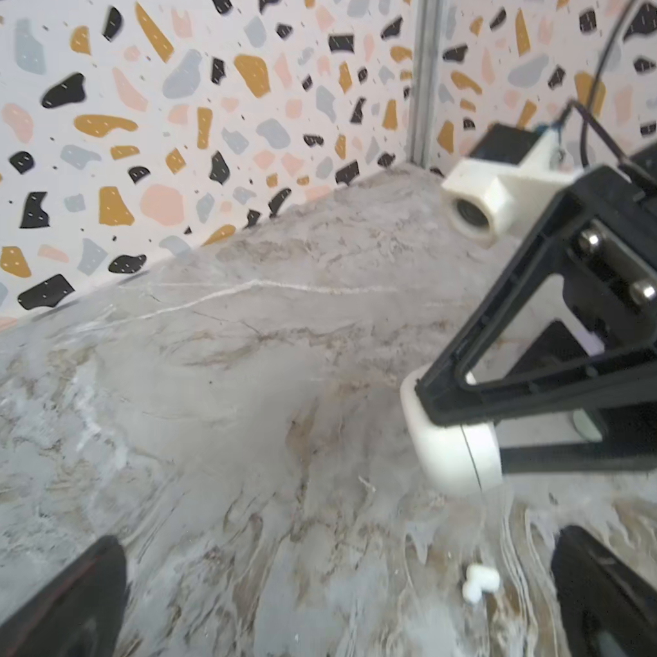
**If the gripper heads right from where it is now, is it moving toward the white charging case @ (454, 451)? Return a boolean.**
True

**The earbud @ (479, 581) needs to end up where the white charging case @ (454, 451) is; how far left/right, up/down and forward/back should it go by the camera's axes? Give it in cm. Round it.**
6 left, 12 up and 15 back

